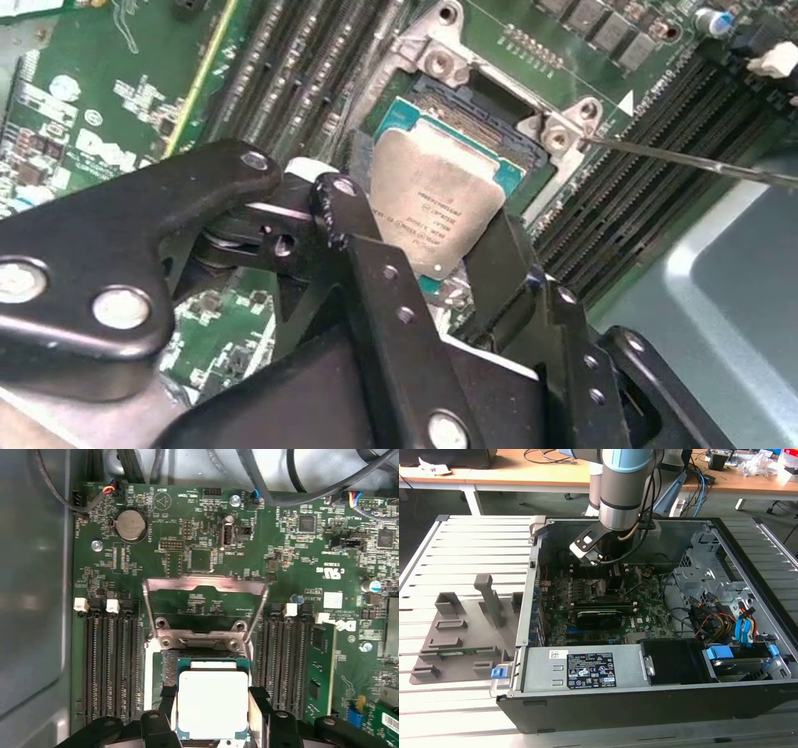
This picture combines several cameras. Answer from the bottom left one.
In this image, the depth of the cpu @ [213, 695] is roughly 14.5 cm.
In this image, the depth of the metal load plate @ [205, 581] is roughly 17.6 cm.
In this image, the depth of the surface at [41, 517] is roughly 14.0 cm.
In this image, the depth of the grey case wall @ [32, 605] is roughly 13.5 cm.
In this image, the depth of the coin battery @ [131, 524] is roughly 16.7 cm.
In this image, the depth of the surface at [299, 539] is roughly 17.7 cm.
